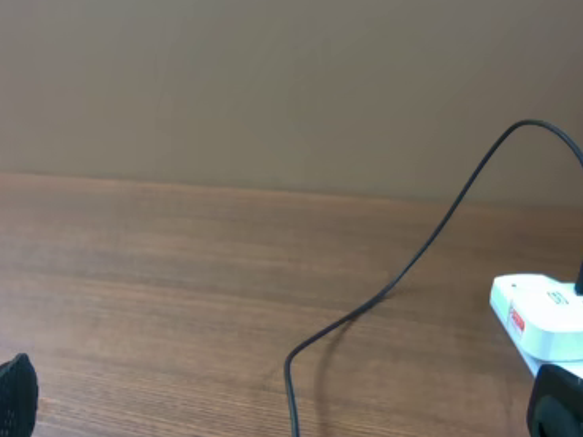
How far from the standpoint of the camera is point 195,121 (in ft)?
2.091

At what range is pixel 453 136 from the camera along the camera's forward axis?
579mm

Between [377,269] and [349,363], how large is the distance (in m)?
0.129

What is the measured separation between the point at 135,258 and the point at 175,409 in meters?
0.205

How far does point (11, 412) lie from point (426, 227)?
0.508 m

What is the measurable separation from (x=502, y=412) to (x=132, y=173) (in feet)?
1.756

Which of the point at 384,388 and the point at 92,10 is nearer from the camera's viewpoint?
the point at 384,388

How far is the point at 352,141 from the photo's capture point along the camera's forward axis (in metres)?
0.607

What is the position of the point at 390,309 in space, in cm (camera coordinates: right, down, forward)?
(8.2, 7.5, 43.0)

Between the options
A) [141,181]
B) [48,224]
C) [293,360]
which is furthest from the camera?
[141,181]

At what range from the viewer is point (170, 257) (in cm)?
50.8

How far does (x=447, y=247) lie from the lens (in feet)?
1.699

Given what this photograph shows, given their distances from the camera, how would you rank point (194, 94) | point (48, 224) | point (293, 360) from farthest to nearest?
point (194, 94) → point (48, 224) → point (293, 360)

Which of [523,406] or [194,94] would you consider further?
[194,94]

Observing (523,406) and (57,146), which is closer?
(523,406)

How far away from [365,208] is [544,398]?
51.3 centimetres

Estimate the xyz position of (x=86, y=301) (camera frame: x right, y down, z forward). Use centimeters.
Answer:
(-17.7, 7.2, 44.3)

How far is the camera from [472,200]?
2.000ft

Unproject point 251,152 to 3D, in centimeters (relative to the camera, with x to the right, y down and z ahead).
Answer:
(-5.1, -8.3, 64.1)

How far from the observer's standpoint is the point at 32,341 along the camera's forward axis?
1.301 feet

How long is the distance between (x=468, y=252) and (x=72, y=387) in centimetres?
37.1

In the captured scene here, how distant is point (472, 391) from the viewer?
13.69 inches

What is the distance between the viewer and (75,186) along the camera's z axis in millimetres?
678
